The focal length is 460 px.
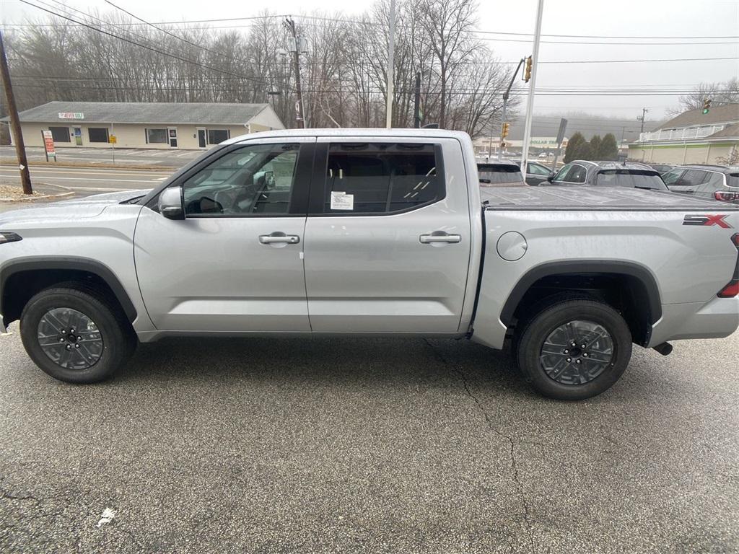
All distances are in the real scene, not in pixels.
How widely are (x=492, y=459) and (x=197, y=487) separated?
169 centimetres

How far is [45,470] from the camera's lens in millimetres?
2586

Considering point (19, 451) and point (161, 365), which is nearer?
point (19, 451)

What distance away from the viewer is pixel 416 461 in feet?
8.89

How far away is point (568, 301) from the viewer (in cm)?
321

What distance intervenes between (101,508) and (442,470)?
1.81 metres

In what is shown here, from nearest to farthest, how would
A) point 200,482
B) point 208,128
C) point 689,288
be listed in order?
point 200,482 < point 689,288 < point 208,128

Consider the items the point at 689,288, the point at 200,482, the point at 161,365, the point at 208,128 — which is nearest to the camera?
the point at 200,482

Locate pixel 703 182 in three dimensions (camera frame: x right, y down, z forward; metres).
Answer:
(8.39, -2.38, 11.47)

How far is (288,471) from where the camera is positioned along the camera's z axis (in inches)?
103

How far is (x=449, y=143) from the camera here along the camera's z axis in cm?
320

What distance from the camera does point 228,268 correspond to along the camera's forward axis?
3.15 m

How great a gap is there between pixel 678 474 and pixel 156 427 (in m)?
3.21

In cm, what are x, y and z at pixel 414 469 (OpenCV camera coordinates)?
(26, 111, 264)

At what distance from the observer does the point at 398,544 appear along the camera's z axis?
2119mm

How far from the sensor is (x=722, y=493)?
97.7 inches

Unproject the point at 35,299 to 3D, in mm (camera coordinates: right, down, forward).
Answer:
(-2415, 159, 3307)

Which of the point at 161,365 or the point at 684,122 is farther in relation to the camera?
the point at 684,122

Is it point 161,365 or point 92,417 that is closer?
point 92,417

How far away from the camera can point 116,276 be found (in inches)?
125

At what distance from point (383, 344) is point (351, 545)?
2.42 m

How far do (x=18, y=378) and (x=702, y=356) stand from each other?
5987 millimetres

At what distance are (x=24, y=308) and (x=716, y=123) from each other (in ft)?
202
